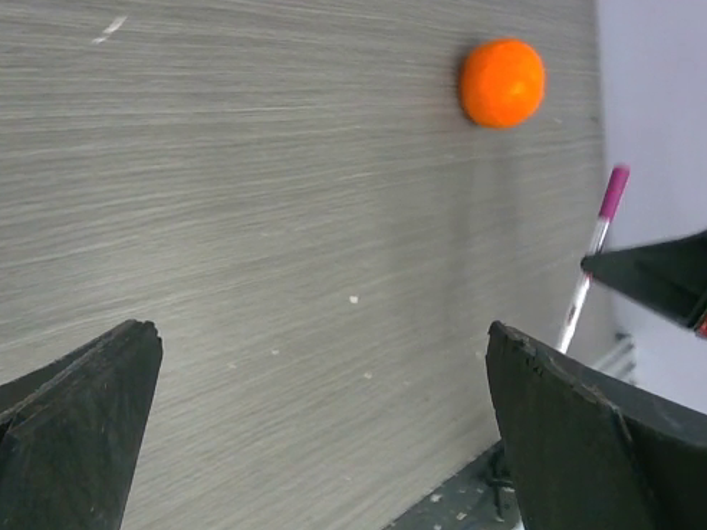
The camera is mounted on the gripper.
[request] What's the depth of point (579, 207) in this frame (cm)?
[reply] 71.6 cm
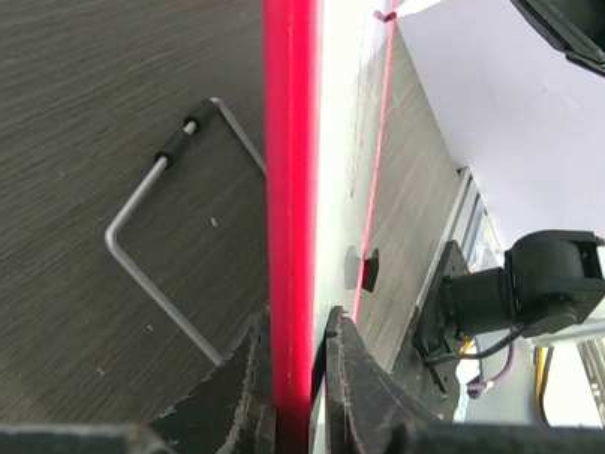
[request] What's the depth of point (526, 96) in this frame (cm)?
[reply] 77.8 cm
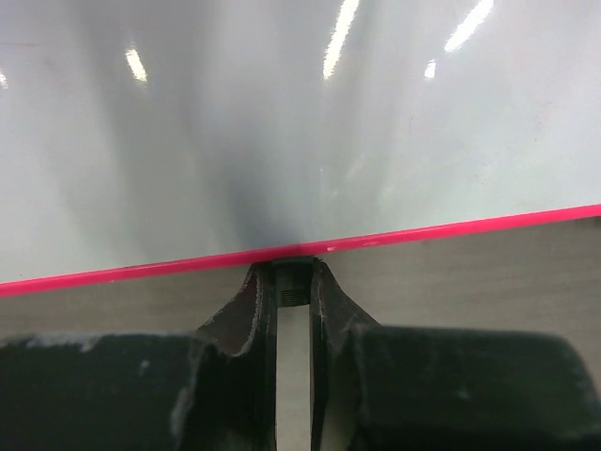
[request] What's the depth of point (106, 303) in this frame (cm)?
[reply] 14.7 cm
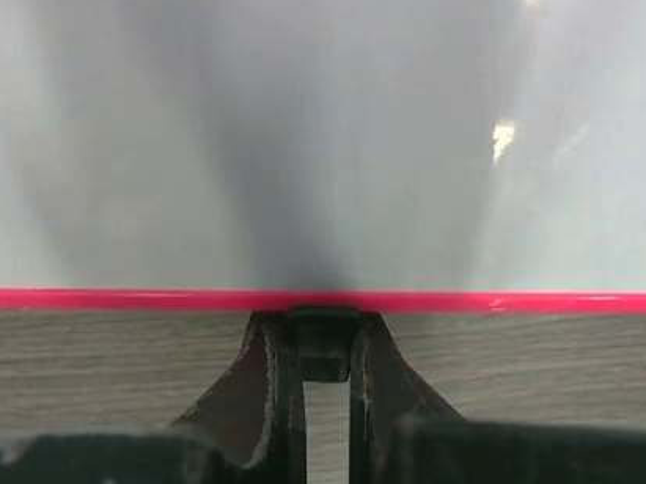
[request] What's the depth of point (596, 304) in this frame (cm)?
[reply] 15.5 cm
